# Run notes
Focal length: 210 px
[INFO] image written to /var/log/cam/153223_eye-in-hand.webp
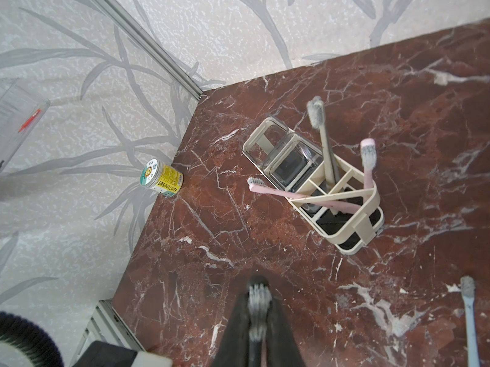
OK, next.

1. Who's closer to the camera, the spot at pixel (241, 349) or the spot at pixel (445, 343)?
the spot at pixel (241, 349)
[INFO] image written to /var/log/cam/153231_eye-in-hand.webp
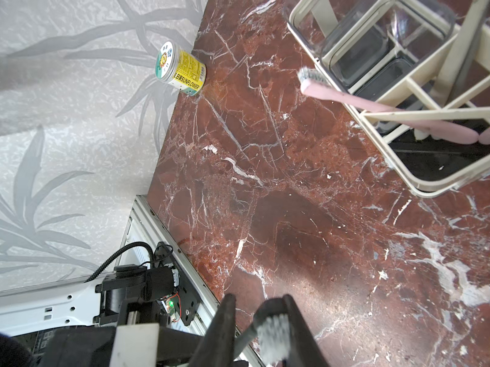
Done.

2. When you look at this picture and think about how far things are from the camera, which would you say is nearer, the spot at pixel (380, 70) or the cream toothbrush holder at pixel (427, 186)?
the cream toothbrush holder at pixel (427, 186)
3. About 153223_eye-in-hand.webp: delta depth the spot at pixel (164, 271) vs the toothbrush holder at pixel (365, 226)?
0.285 metres
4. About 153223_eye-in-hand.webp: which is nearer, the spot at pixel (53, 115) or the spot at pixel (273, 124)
the spot at pixel (273, 124)
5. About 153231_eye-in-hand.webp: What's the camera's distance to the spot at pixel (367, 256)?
0.243 metres
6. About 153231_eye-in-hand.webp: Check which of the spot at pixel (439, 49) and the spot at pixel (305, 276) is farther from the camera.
the spot at pixel (305, 276)
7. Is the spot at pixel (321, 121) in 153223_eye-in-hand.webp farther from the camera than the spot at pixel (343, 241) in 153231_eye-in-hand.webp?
no
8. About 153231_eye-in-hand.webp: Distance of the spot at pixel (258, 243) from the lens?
0.353 metres
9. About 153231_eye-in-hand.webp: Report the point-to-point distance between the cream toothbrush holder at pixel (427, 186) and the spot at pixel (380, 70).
0.175 metres
